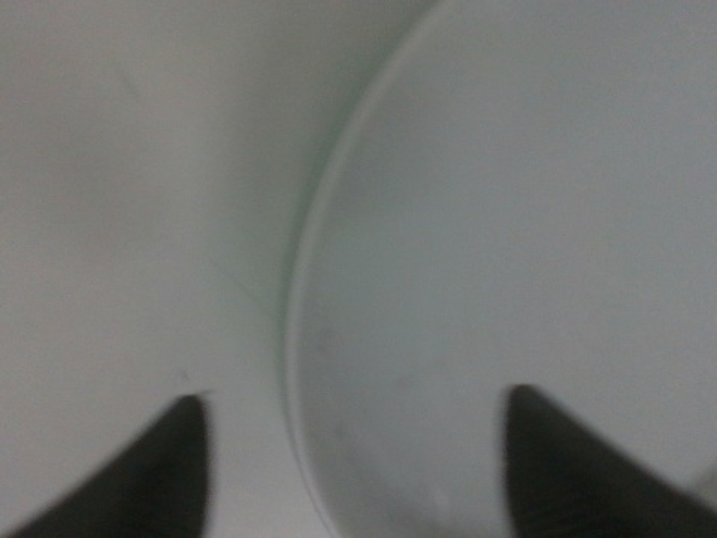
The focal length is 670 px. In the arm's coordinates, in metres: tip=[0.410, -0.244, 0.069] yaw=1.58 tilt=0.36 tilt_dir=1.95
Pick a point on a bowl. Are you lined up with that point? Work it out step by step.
Bowl: at (574, 224)
Going straight down, the gripper lands at: (288, 346)
Offset right in the image ≈ 0.075 m
Offset up in the image ≈ 0.023 m
Image right, in the arm's axes = (cos(yaw), sin(yaw)) = (cos(1.58), sin(1.58)) = (-0.009, 1.000)
Image up, in the arm's axes = (-sin(yaw), cos(yaw)) = (-1.000, -0.009)
Move = offset right × image right + offset up × image up = 0.075 × (-0.009, 1.000) + 0.023 × (-1.000, -0.009) = (-0.024, 0.075) m
Target = tip + move = (0.410, -0.244) + (-0.024, 0.075) = (0.386, -0.169) m
Distance to move = √((-0.024)² + 0.075²) = 0.079 m
Lined up (within 0.02 m)? 0.079 ≥ 0.02, so no
